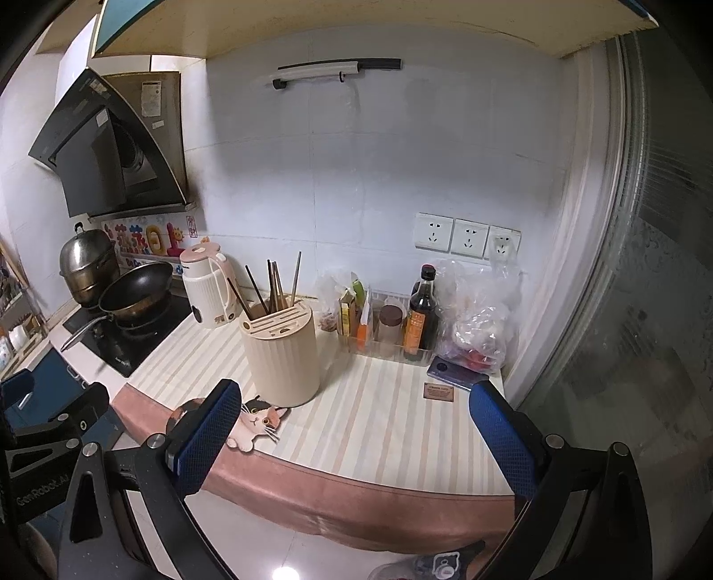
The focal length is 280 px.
From where the picture was taken, the striped mat near (383, 420) is about 21.5 inches away.
A straight line from the striped mat near (383, 420) to the dark bottle near (421, 312) would be 9.9 inches long.
The depth of the dark bottle near (421, 312) is 24.1 inches.
Seen from the camera, the plastic bag near (481, 321) lies at a depth of 23.5 inches.
In camera coordinates, the surface at (575, 400) has a depth of 17.2 inches.
